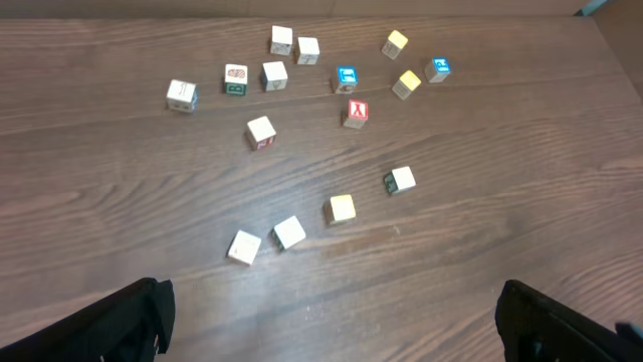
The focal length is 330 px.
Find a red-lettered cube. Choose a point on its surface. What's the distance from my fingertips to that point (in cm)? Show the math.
Where the fingertips would meet: pixel (319, 297), depth ~ 9.5 cm
Red-lettered cube: pixel (356, 119), depth ~ 49.2 cm
Ahead = object depth - fingertip depth = 49.2 - 9.5 = 39.7 cm
Right of the fingertips ~ 5.1 cm
Down from the fingertips ~ -12.8 cm
Total distance = sqrt(ahead**2 + right**2 + down**2) = sqrt(39.7**2 + 5.1**2 + (-12.8)**2) = 42.0 cm
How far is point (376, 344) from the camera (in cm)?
41.9
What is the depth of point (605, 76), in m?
0.756
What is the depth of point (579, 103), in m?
0.696
